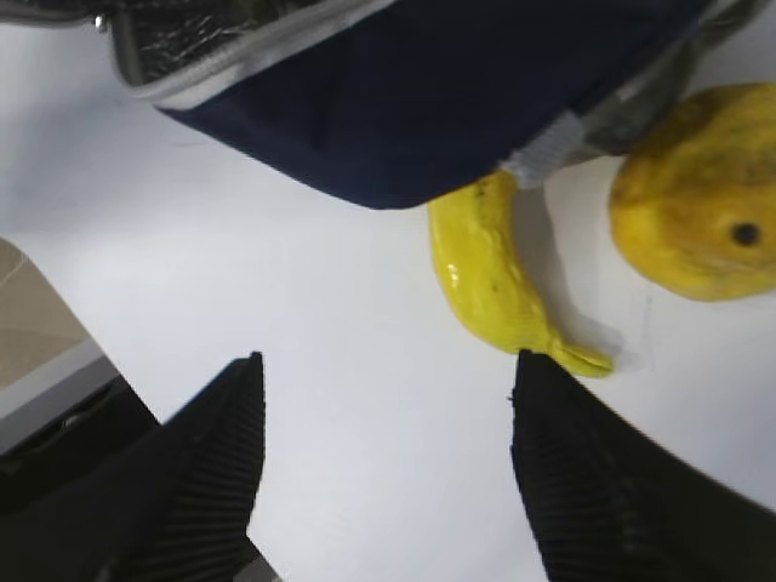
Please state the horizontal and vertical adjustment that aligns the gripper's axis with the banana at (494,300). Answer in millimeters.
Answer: Right: 44 millimeters and down: 32 millimeters
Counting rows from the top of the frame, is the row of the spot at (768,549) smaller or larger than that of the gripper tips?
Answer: Larger
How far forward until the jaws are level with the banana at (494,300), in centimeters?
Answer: Approx. 10.1 centimeters
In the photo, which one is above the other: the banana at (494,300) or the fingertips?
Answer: The banana at (494,300)
